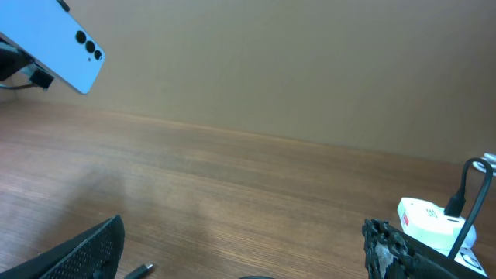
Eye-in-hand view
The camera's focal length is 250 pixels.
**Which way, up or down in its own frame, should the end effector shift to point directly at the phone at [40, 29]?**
up

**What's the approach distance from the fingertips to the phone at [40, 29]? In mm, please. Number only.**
210

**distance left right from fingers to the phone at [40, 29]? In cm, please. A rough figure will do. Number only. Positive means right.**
-22

